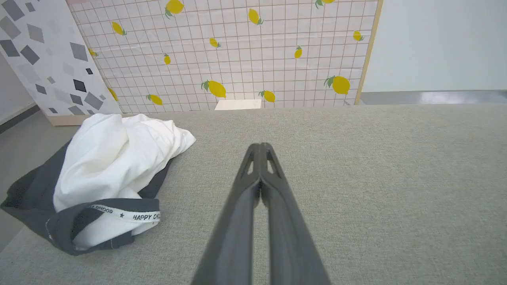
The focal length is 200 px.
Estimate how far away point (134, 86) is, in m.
1.004
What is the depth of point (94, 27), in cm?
83.4
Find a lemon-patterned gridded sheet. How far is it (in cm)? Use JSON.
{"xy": [187, 54], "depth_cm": 88.2}
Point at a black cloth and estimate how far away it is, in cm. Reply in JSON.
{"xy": [37, 197], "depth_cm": 20.3}
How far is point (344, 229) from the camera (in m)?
0.214
